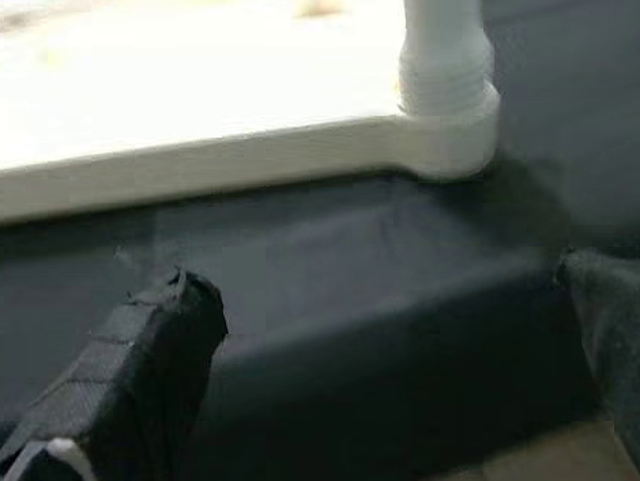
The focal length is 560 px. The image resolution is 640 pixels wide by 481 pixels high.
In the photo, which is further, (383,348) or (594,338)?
(383,348)

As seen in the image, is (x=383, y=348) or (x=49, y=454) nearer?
(x=49, y=454)

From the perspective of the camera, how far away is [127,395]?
0.070 metres

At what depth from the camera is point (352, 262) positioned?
27.8 cm

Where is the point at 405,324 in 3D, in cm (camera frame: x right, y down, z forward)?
(3.9, 3.9, 25.4)

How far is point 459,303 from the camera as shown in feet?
0.840

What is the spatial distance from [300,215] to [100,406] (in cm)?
24.9

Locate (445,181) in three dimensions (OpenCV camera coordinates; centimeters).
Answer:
(7.3, -3.3, 31.8)

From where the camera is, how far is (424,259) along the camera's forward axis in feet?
0.891

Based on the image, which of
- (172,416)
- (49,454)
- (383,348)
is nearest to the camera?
(49,454)

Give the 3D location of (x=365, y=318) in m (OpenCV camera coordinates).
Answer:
(0.021, 0.035, 0.252)

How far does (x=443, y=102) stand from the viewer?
11.64 inches

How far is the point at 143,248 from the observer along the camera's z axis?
11.89 inches

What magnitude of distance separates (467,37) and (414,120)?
0.051 metres

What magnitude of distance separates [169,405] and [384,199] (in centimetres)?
24.3

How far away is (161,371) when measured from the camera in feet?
0.259

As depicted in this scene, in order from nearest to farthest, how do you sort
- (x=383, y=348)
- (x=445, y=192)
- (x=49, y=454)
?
(x=49, y=454), (x=383, y=348), (x=445, y=192)

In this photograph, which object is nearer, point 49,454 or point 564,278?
point 49,454

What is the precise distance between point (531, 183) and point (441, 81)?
77 millimetres

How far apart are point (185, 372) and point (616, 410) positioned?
0.067 m

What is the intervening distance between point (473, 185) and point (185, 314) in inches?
9.86

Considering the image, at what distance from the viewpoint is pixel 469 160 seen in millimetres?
313

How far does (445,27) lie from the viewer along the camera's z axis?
0.281m
